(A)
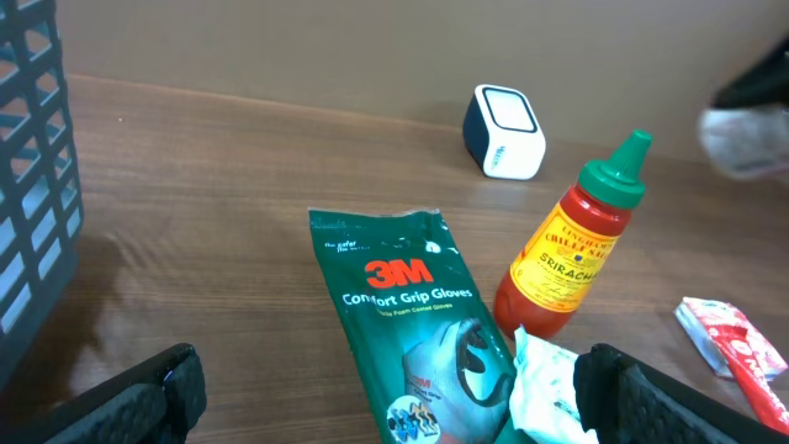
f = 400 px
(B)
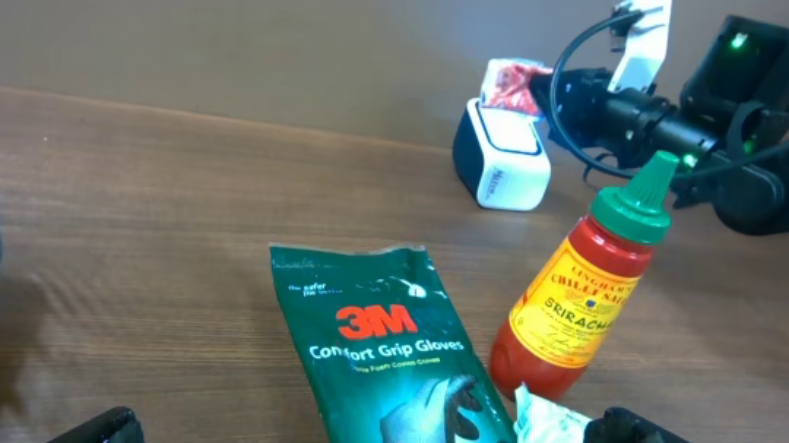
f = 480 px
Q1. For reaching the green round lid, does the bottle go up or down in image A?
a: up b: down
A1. a: up

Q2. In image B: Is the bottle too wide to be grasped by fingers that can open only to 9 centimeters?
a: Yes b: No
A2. b: No

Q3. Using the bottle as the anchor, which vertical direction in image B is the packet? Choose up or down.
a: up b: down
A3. b: down

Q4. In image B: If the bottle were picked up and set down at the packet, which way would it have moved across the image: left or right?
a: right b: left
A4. b: left

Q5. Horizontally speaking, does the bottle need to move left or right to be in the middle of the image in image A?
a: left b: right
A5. a: left

